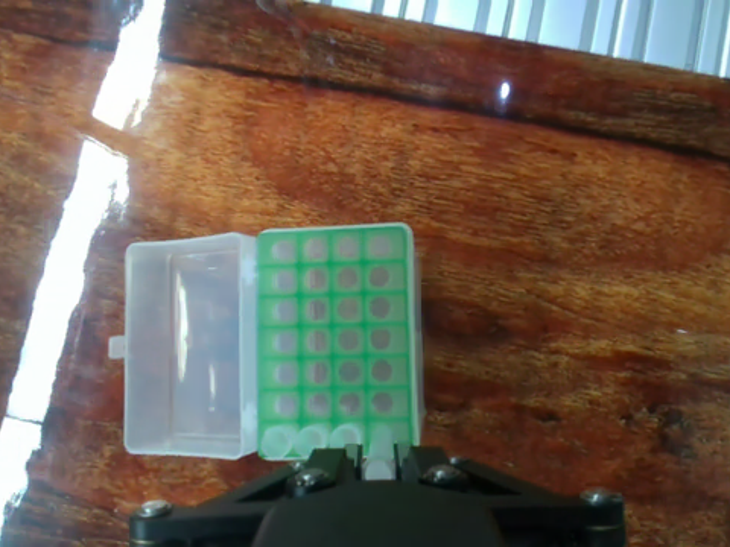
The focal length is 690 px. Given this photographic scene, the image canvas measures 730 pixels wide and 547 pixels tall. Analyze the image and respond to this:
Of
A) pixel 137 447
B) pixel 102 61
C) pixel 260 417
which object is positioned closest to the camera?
pixel 260 417

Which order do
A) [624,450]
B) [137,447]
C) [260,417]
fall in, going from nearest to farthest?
[260,417]
[137,447]
[624,450]

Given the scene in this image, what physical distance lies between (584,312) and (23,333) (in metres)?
0.41

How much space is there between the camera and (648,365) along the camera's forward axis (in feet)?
1.60

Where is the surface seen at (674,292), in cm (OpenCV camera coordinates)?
(22.4, 1.4, 49.1)

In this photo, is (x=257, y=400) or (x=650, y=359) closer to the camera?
(x=257, y=400)

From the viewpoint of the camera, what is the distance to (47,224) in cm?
52.6

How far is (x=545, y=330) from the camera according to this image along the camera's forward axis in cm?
49.5

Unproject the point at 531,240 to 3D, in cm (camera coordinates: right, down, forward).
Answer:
(12.3, -2.4, 50.1)

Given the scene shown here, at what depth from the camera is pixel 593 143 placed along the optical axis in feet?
1.65

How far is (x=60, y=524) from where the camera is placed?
1.666 ft

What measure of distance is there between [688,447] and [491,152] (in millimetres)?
254

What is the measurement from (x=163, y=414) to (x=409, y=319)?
17.0 cm

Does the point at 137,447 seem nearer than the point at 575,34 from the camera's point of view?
Yes

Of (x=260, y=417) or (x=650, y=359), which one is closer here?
(x=260, y=417)

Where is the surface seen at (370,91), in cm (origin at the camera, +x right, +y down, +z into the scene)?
(0.4, -13.7, 51.7)

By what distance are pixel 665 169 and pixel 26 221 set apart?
1.563ft

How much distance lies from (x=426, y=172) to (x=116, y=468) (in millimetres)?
313

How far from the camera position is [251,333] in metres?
0.38

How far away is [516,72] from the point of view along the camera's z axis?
0.51 m

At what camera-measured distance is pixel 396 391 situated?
36.4 centimetres

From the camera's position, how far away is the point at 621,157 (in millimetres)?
501

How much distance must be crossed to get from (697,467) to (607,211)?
19.2 centimetres
